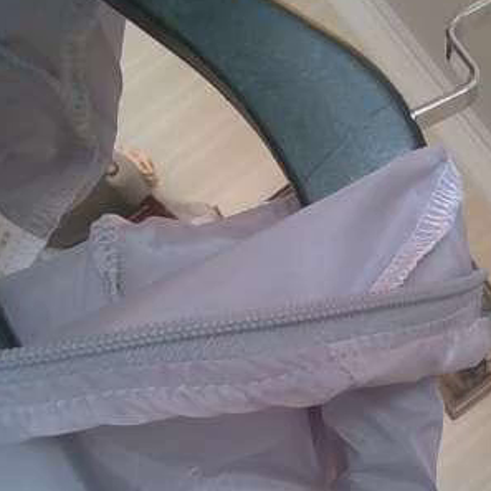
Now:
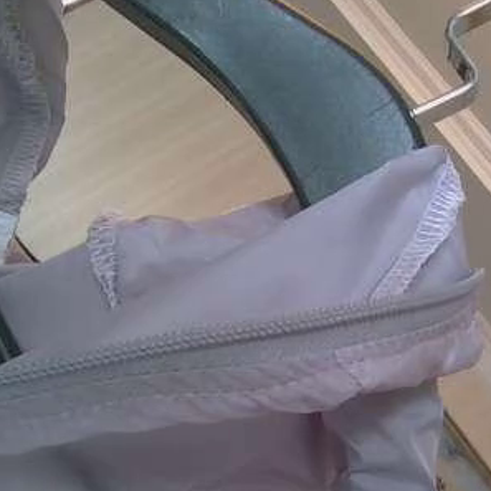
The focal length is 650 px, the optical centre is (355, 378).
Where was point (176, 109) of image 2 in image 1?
out of view
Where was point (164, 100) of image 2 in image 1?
out of view
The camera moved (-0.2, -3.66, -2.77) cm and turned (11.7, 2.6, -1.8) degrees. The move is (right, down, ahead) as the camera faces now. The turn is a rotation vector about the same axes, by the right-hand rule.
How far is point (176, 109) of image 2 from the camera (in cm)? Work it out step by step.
In image 1: out of view, so can't triangulate
Depth ≈ 391.6 cm
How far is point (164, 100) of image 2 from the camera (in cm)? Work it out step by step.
In image 1: out of view, so can't triangulate
Depth ≈ 392.3 cm
